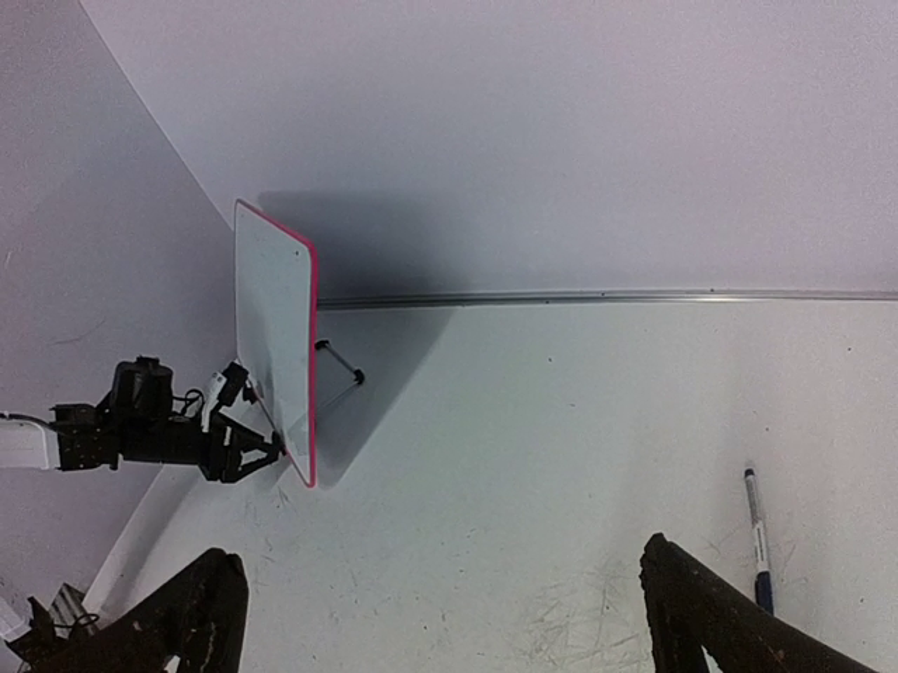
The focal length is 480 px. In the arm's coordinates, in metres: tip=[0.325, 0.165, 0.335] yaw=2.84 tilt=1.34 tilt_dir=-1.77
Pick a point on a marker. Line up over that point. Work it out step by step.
Marker: pixel (762, 581)
Where the gripper would land: below the picture
Offset right in the picture ≈ 0.145 m
Offset up in the picture ≈ 0.060 m
Picture right, in the arm's axes = (cos(yaw), sin(yaw)) = (cos(2.84), sin(2.84)) = (-0.955, 0.297)
Picture up, in the arm's axes = (-sin(yaw), cos(yaw)) = (-0.297, -0.955)
Move = offset right × picture right + offset up × picture up = 0.145 × (-0.955, 0.297) + 0.060 × (-0.297, -0.955) = (-0.156, -0.014) m
New position = tip + move = (0.325, 0.165) + (-0.156, -0.014) = (0.169, 0.151) m
Distance to move = √((-0.156)² + (-0.014)²) = 0.157 m
Lined up already (within 0.02 m)? 0.157 ≥ 0.02, so no
